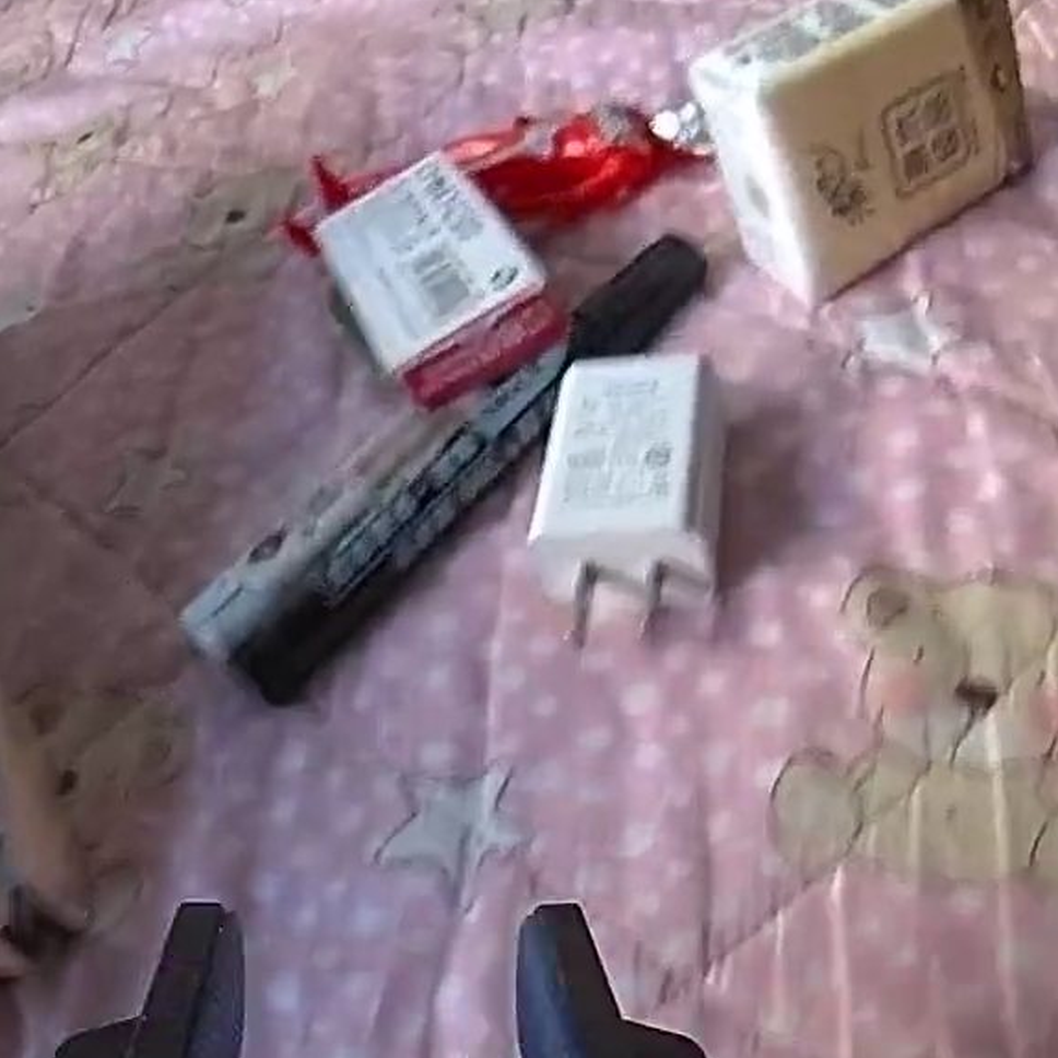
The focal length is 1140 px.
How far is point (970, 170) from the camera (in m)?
0.205
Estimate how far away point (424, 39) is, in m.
0.343
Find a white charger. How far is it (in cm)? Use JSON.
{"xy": [631, 456], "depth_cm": 19.3}
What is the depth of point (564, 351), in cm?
22.5
